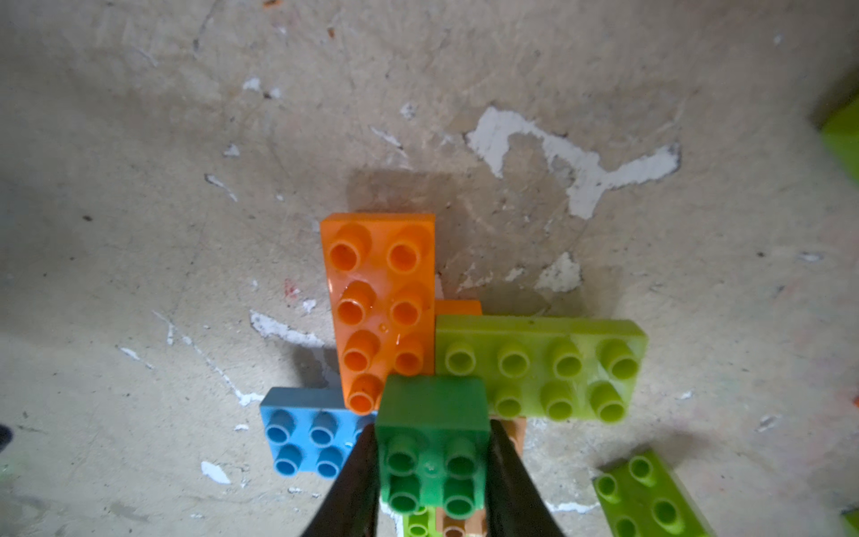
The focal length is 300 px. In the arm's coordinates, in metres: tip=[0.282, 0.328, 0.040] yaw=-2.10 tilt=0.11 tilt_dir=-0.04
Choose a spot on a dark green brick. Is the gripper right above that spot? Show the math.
Dark green brick: at (432, 405)
Going straight down, the gripper lands at: (429, 439)
Gap right in the picture: about 0.002 m
Gap up in the picture: about 0.017 m
Picture right, in the arm's axes = (cos(yaw), sin(yaw)) = (cos(-2.10), sin(-2.10)) = (-0.505, -0.863)
Picture up, in the arm's axes = (-sin(yaw), cos(yaw)) = (0.863, -0.505)
Move = gap right * picture right + gap up * picture up = 0.002 * (-0.505, -0.863) + 0.017 * (0.863, -0.505) = (0.014, -0.010) m
Target = tip + move = (0.282, 0.328) + (0.014, -0.010) = (0.296, 0.318) m
Distance to move = sqrt(0.014^2 + (-0.010)^2) = 0.017 m
Lined up (within 0.02 m)? 0.017 < 0.02, so yes
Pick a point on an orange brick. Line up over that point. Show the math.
Orange brick: at (380, 297)
Going straight down, the gripper lands at: (429, 439)
Gap right in the picture: about -0.014 m
Gap up in the picture: about 0.043 m
Picture right, in the arm's axes = (cos(yaw), sin(yaw)) = (cos(-2.10), sin(-2.10)) = (-0.505, -0.863)
Picture up, in the arm's axes = (-sin(yaw), cos(yaw)) = (0.863, -0.505)
Move = gap right * picture right + gap up * picture up = -0.014 * (-0.505, -0.863) + 0.043 * (0.863, -0.505) = (0.044, -0.010) m
Target = tip + move = (0.282, 0.328) + (0.044, -0.010) = (0.326, 0.318) m
Distance to move = sqrt(0.044^2 + (-0.010)^2) = 0.045 m
Lined up before moving (within 0.02 m)? 0.045 >= 0.02, so no
